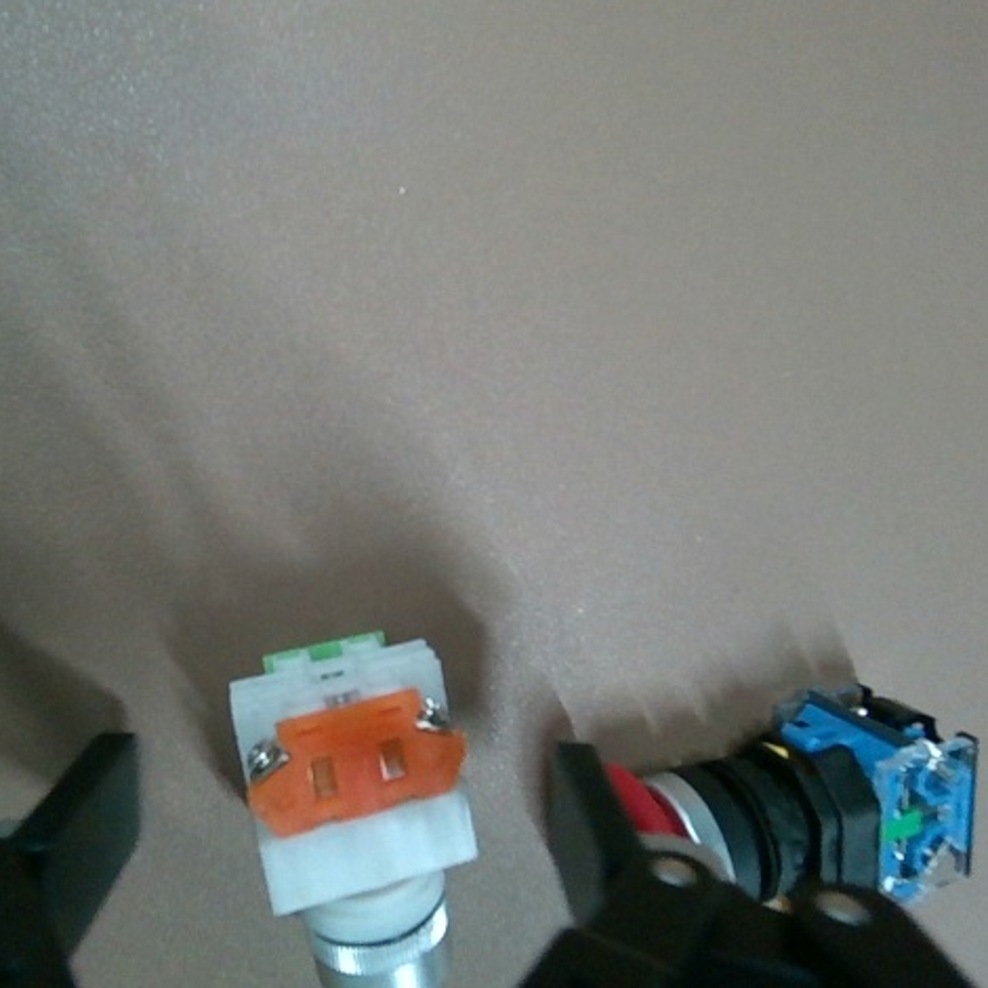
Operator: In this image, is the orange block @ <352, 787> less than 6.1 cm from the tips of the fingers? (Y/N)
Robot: Y
